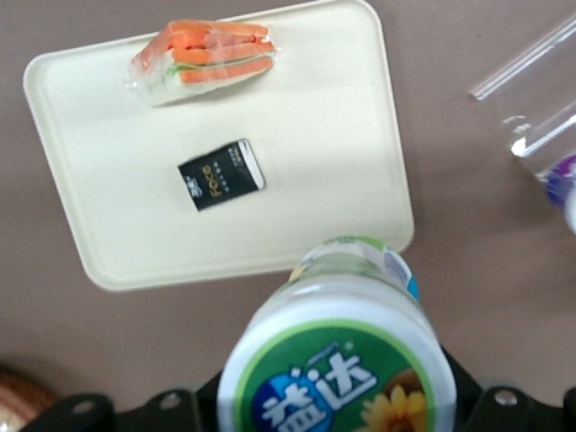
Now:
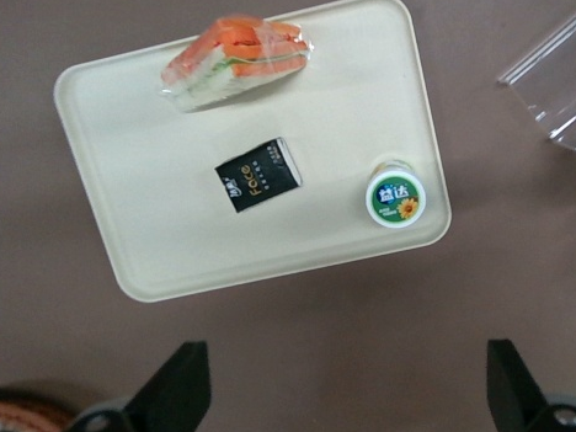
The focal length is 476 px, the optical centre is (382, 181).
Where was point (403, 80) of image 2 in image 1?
[370, 88]
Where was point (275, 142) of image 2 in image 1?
[236, 144]
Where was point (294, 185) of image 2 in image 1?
[255, 188]
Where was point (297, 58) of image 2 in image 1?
[260, 60]
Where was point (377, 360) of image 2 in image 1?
hidden
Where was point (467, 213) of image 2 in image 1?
[430, 227]
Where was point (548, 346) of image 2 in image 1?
[506, 364]
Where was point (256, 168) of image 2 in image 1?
[217, 169]
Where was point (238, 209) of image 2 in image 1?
[199, 208]
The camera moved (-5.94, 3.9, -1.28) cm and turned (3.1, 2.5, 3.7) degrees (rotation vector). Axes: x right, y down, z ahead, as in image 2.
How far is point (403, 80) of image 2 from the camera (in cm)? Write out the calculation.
Same point in image 1: (370, 88)
Lens distortion: small
Without the rotation = (370, 88) rotated by (-3.1, -2.5, -3.7) degrees = (344, 116)
Disparity in x = 344 - 403 = -59 px
Pixels from centre = 344 - 382 = -38 px
Depth = (focal length * move right - pixels from centre * move ahead) / disparity = (476 * (-5.94) - (-38) * (-1.28)) / (-59) = (-2827.44 - 48.64) / (-59) = -2876.08 / (-59) = 48.7 cm
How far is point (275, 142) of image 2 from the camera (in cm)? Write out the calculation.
Same point in image 1: (236, 144)
Lens distortion: small
Without the rotation = (236, 144) rotated by (-3.1, -2.5, -3.7) degrees = (212, 180)
Disparity in x = 212 - 275 = -63 px
Pixels from centre = 212 - 382 = -170 px
Depth = (focal length * move right - pixels from centre * move ahead) / disparity = (476 * (-5.94) - (-170) * (-1.28)) / (-63) = (-2827.44 - 217.6) / (-63) = -3045.04 / (-63) = 48.3 cm
